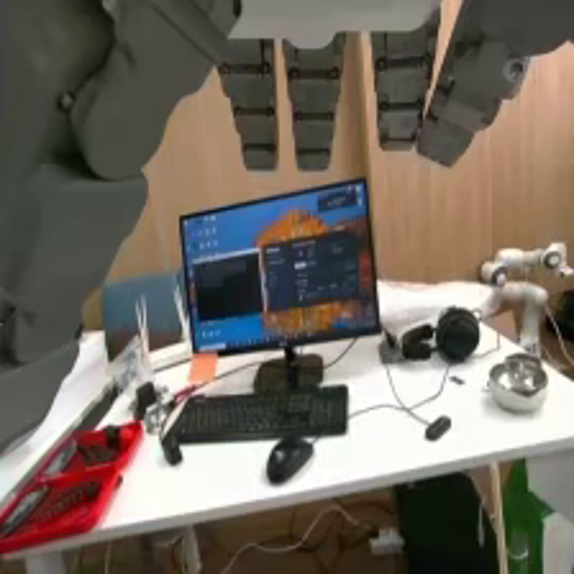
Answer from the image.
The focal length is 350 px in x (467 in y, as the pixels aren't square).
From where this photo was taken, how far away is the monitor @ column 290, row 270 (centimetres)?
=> 98.5 cm
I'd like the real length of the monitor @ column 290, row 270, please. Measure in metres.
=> 0.541 m
